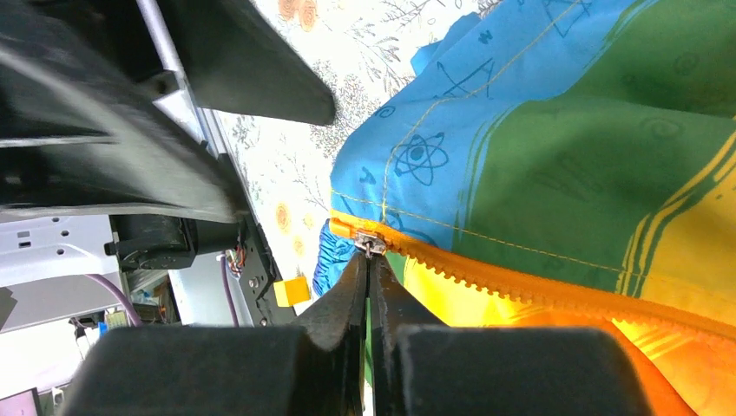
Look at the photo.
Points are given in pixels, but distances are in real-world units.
the spot at pixel (632, 262) distance from the spot at pixel (695, 232) - 1.6 cm
the spot at pixel (34, 74) depth estimate - 9.0 cm
estimated 3D distance, the spot at pixel (65, 52) to the spot at pixel (699, 56) - 18.5 cm
farther from lens, the spot at pixel (65, 52) or the spot at pixel (699, 56) - the spot at pixel (699, 56)
the spot at pixel (310, 151) z distance from camera - 35.1 cm
the spot at pixel (652, 206) z distance from camera - 9.8 cm
viewer distance to the spot at pixel (632, 262) - 10.4 cm
